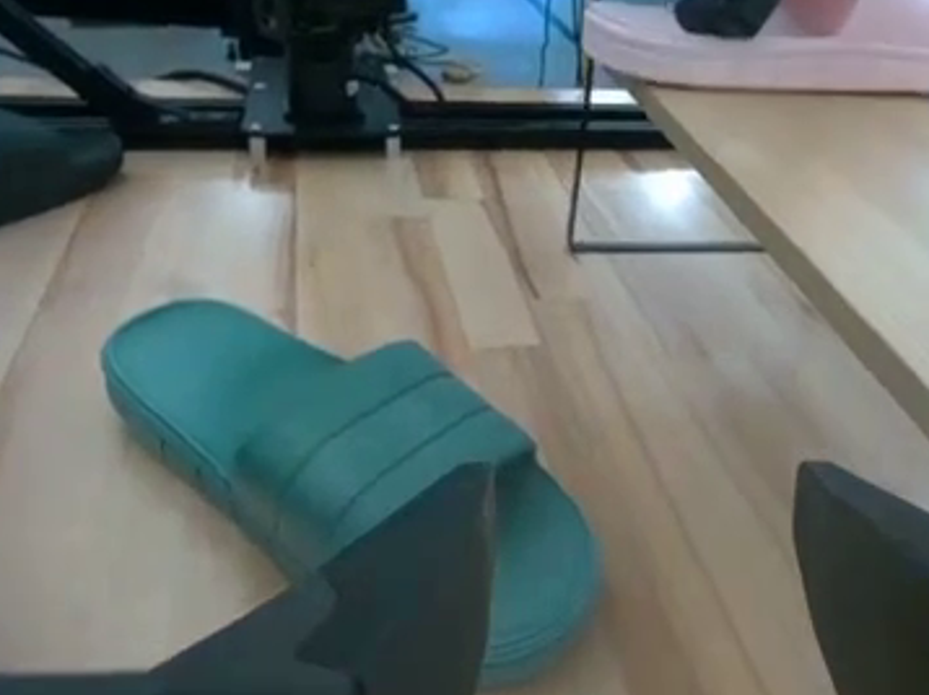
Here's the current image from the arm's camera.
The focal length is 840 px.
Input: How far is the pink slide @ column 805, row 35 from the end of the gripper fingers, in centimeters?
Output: roughly 41.3 centimeters
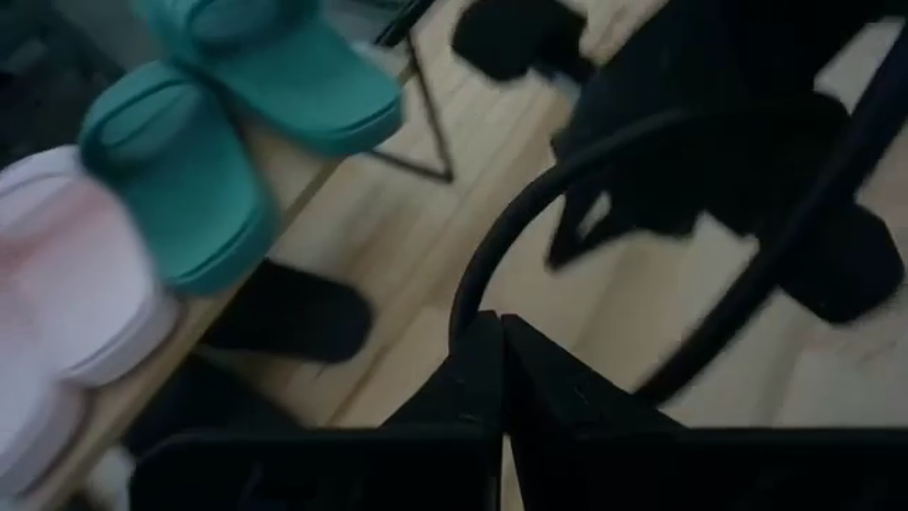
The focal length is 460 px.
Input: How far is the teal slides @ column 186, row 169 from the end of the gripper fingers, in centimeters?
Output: roughly 29.0 centimeters
